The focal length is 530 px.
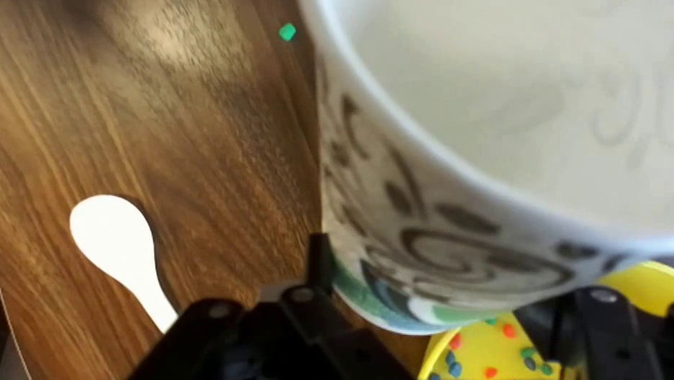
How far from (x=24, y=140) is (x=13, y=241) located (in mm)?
55

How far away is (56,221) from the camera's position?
278 millimetres

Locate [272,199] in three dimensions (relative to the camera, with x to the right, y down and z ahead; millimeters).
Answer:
(-35, 5, 290)

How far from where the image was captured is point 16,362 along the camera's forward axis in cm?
105.5

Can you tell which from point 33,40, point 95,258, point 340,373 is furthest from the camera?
point 95,258

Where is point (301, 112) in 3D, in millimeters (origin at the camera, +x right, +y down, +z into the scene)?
(-19, -41, 281)

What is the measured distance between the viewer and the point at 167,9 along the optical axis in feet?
0.858

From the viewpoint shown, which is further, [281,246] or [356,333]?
[281,246]

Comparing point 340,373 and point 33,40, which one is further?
point 33,40

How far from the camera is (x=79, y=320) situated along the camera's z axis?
0.958 feet

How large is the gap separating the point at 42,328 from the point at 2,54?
0.486 ft

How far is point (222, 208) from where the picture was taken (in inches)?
11.32

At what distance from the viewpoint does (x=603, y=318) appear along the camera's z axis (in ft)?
0.379

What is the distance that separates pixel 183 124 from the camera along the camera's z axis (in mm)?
275

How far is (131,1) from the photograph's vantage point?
259mm

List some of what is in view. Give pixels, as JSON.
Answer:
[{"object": "cup", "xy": [432, 230]}]

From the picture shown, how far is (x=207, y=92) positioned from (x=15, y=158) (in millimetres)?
104

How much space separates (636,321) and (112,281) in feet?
0.843
